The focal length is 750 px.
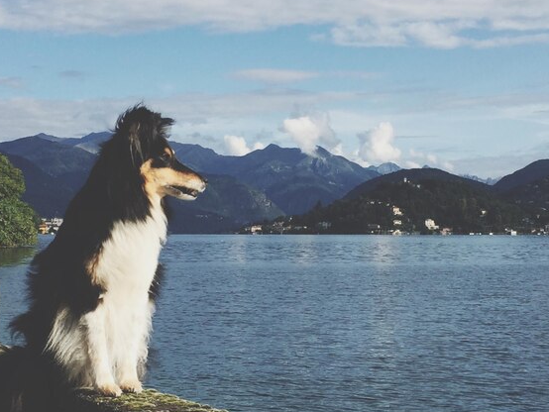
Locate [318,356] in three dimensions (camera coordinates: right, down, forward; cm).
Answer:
(182, 621, 3097)

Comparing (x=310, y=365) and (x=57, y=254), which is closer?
(x=57, y=254)

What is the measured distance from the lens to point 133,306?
6.15 metres

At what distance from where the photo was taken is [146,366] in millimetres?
7025

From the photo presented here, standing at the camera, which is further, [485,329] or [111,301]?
[485,329]

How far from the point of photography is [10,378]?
6080mm

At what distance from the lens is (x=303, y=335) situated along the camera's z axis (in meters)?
36.9

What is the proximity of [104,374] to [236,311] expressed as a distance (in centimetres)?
4189

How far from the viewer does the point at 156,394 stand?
5984 millimetres

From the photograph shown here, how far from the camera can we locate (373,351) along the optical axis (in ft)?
105

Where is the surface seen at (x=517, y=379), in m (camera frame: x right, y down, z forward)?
(8.55, 6.11, 26.23)

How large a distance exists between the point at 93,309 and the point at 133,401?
0.80 m

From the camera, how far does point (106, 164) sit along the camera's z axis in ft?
19.7

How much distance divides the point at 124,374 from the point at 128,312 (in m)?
0.60

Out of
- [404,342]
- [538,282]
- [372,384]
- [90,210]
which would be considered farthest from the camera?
[538,282]

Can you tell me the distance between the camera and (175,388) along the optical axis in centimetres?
2439

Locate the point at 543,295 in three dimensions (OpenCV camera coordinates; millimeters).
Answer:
(21720, 7240, 60292)

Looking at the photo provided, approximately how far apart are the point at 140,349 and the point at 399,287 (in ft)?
205

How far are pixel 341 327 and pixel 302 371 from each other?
12.8 m

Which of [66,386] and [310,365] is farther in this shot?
[310,365]

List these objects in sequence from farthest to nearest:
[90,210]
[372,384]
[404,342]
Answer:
[404,342], [372,384], [90,210]

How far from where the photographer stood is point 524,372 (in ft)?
90.3

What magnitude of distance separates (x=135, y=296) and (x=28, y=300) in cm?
104
